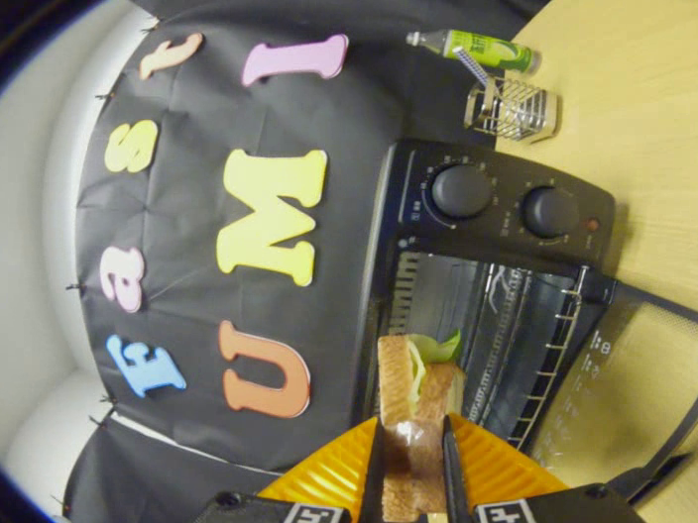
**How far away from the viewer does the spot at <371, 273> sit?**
That's 17.1 cm.

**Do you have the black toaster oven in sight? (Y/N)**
Y.

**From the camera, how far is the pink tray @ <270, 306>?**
I can't find the pink tray in this picture.

